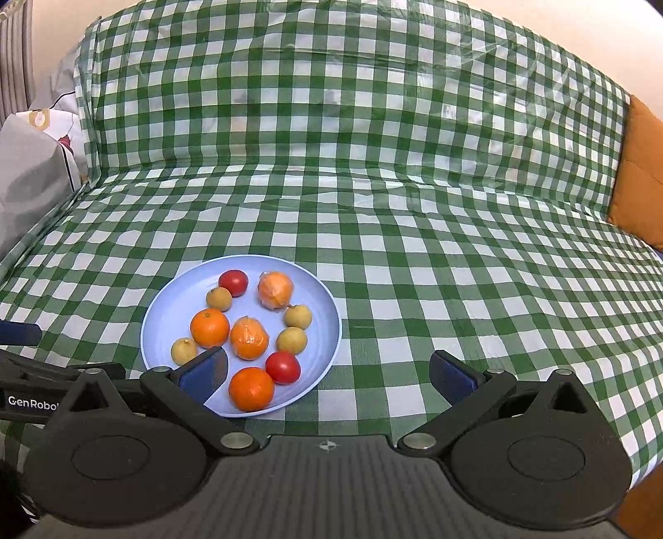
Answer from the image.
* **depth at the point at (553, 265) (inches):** 17.6
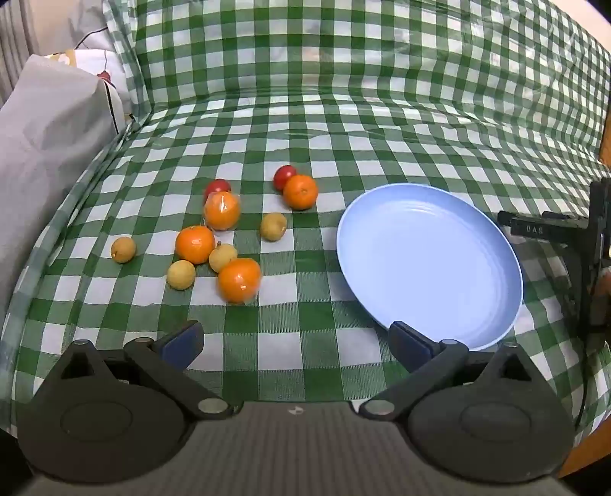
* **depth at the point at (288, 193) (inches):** 12.0
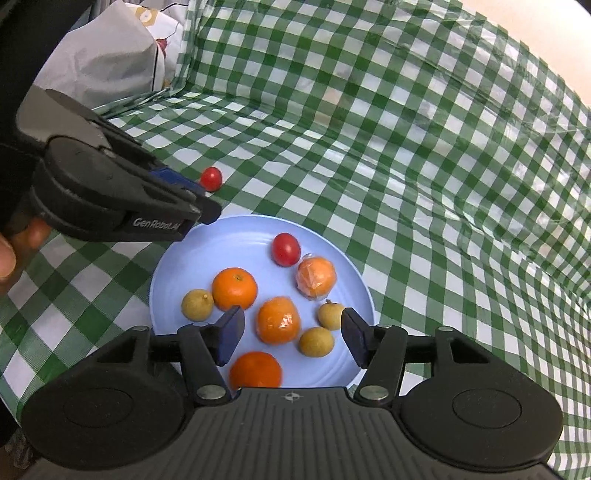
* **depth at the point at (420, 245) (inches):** 14.8
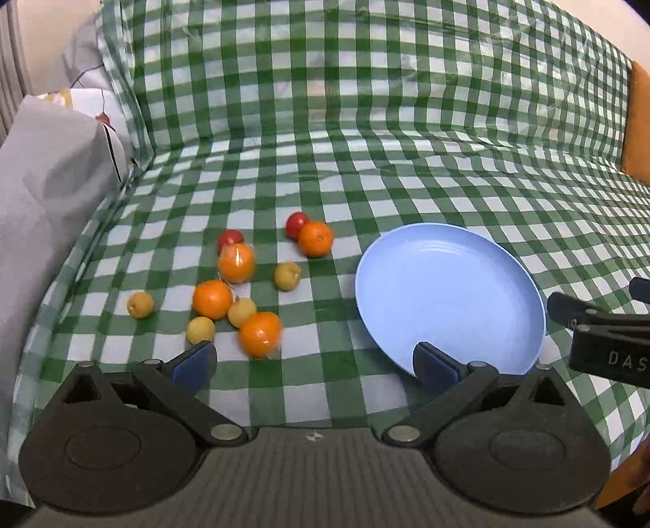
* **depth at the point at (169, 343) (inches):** 9.9
